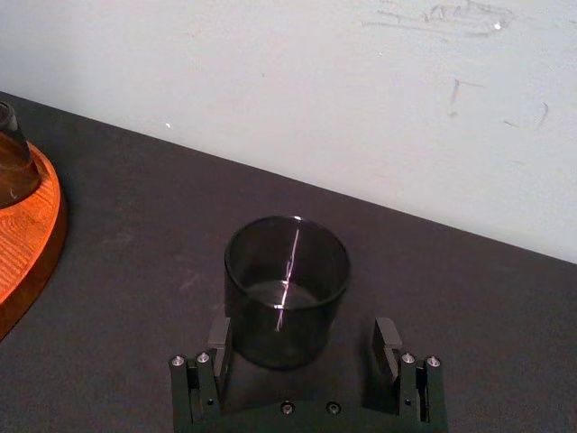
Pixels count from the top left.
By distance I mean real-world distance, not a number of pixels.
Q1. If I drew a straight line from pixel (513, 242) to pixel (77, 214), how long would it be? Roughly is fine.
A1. 38 cm

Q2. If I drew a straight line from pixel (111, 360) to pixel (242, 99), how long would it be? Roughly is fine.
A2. 24 cm

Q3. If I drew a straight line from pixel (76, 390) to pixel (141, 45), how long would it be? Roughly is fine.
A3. 30 cm

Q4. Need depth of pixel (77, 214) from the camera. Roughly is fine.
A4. 28 cm

